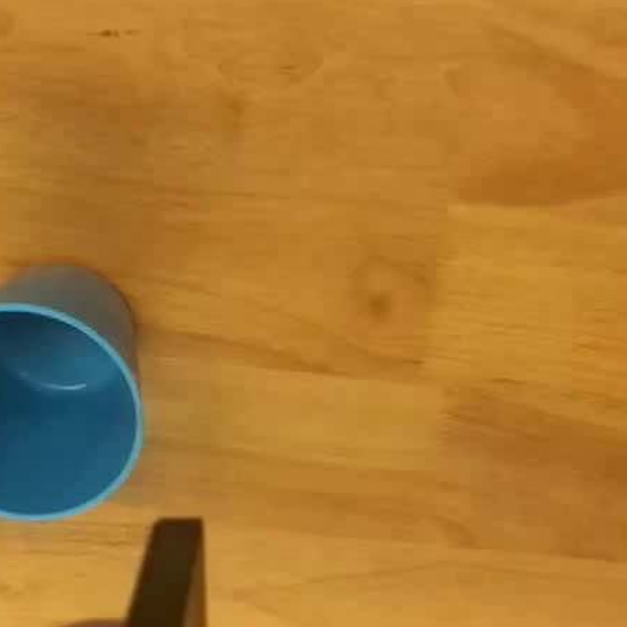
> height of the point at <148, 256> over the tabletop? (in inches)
around 0.0 in
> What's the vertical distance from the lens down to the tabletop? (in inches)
around 15.5 in
